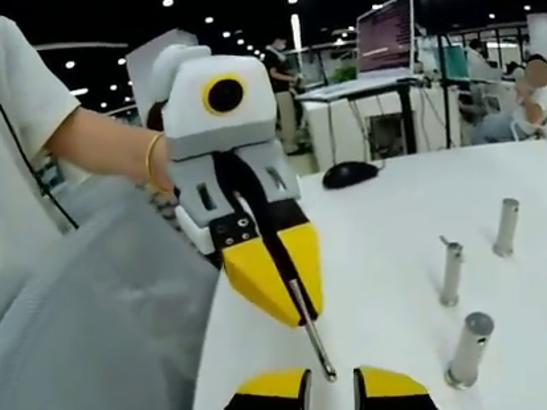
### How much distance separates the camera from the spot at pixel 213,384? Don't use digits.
twenty centimetres

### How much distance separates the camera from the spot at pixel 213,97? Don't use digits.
sixteen centimetres

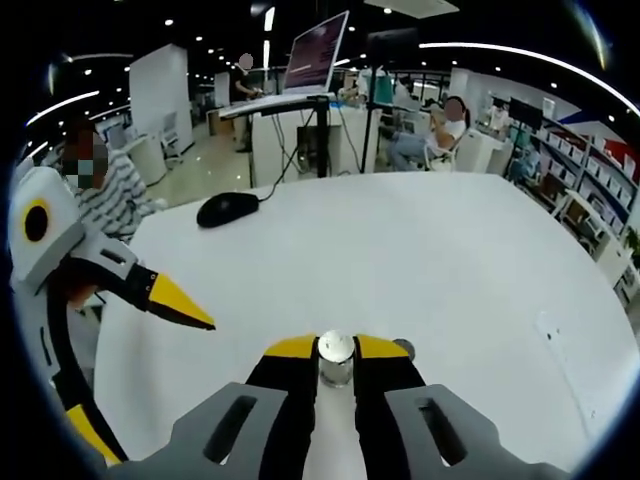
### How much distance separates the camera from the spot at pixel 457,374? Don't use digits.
fifteen centimetres

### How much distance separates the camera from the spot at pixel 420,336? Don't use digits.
eighteen centimetres

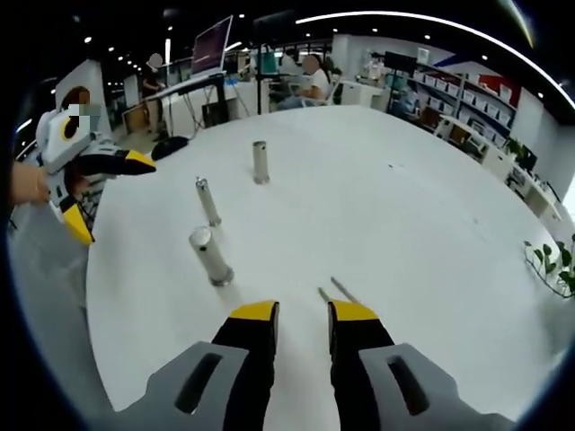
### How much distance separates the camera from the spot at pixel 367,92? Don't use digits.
two hundred seventy-three centimetres

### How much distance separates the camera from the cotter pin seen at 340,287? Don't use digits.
seventeen centimetres

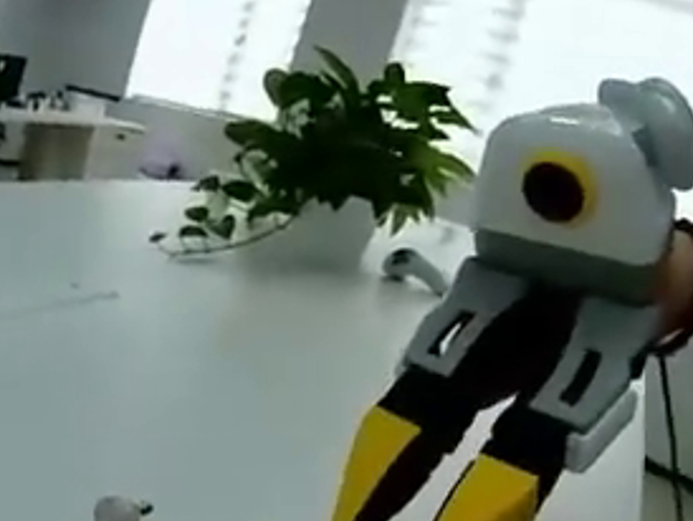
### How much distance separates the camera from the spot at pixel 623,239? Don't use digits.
seventeen centimetres

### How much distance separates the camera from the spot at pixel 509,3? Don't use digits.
two hundred forty-two centimetres

